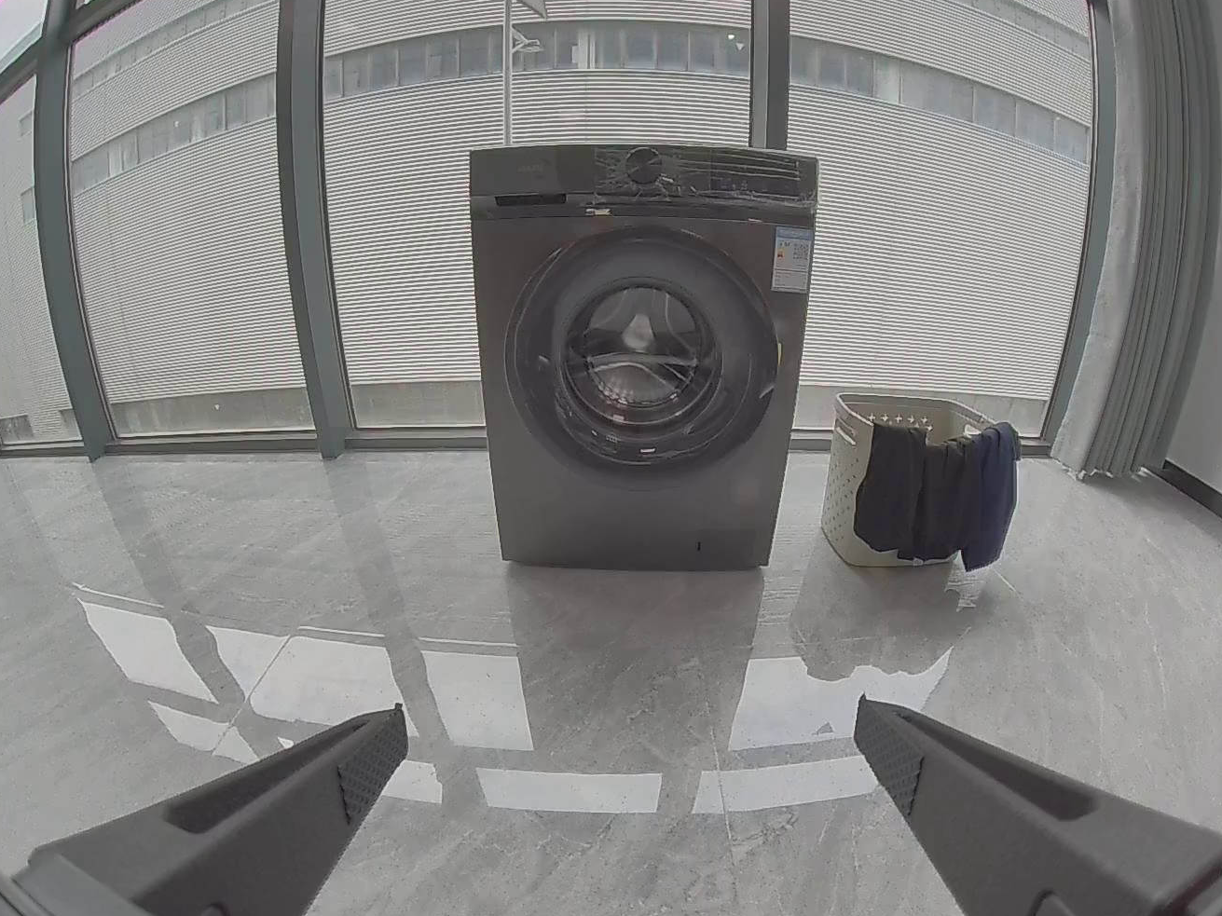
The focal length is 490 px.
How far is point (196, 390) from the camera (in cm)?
162.7
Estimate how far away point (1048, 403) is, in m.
1.69
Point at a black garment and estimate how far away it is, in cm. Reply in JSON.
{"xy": [891, 488], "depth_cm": 89.7}
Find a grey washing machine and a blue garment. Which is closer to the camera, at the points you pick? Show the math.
Grey washing machine: pixel (642, 280), depth ≈ 79.1 cm
Blue garment: pixel (996, 449), depth ≈ 87.3 cm
Depths: 79.1 < 87.3
Answer: grey washing machine
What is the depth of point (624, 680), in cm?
78.2
